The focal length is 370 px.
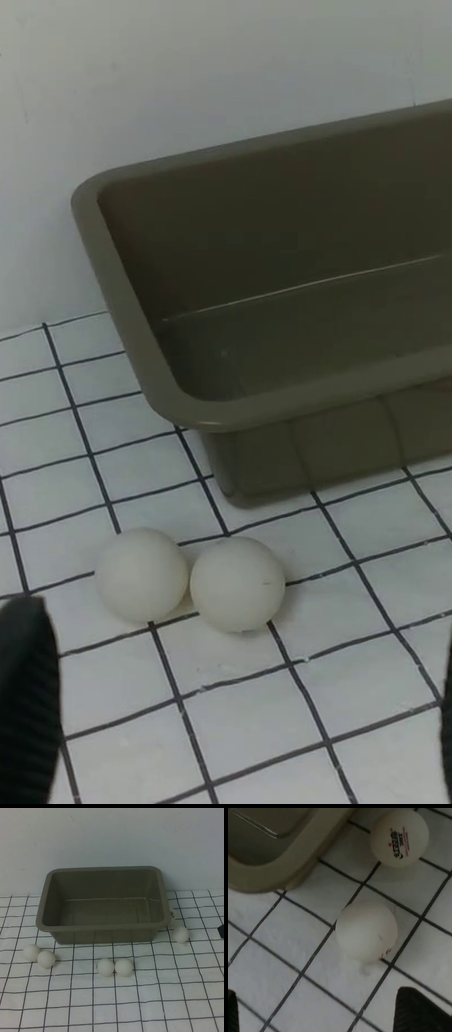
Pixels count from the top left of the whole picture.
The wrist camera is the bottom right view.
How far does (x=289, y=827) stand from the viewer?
0.988 feet

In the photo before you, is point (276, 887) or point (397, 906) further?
point (397, 906)

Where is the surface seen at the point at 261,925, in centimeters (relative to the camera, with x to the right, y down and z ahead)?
(-6.1, 0.4, 28.3)

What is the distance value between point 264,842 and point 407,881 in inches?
4.70

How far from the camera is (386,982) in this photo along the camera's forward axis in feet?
0.864

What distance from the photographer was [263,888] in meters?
0.191

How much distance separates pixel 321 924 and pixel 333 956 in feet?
0.087

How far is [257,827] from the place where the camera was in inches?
12.01

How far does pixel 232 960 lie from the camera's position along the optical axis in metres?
0.275

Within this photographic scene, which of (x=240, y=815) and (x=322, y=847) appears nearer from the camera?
(x=322, y=847)

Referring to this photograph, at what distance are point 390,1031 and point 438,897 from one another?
10.4 centimetres

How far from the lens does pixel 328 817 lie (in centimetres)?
20.3

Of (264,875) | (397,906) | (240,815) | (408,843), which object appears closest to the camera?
(264,875)

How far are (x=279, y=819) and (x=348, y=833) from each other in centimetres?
5.9

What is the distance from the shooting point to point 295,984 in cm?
26.6

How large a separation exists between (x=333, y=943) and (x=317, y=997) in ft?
0.135

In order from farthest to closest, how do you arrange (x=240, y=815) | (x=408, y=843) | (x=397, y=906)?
1. (x=240, y=815)
2. (x=397, y=906)
3. (x=408, y=843)

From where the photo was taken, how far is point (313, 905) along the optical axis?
0.936ft

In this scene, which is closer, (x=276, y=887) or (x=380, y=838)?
(x=276, y=887)

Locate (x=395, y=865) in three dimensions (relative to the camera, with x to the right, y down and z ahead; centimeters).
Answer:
(4.0, -4.0, 27.3)

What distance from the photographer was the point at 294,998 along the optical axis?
0.263 metres

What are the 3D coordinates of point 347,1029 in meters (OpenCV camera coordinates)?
(0.005, 0.075, 0.254)
